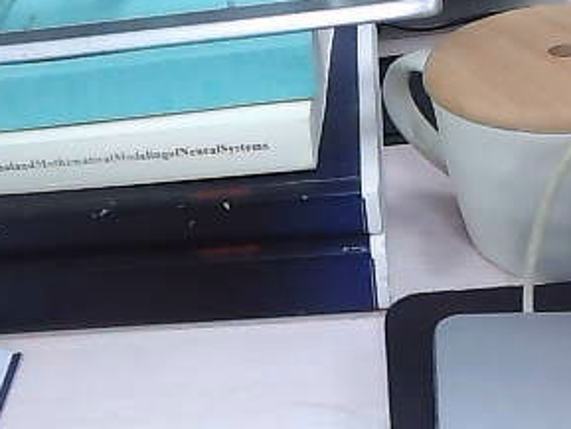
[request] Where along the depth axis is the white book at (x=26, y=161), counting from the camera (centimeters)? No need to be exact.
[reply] 36
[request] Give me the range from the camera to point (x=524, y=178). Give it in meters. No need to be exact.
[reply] 0.32
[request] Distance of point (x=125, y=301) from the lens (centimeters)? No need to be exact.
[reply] 36
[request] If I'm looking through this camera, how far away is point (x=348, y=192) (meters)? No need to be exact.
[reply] 0.34
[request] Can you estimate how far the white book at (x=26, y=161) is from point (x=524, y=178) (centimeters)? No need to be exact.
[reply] 19
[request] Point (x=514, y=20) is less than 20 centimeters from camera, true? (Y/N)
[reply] N.
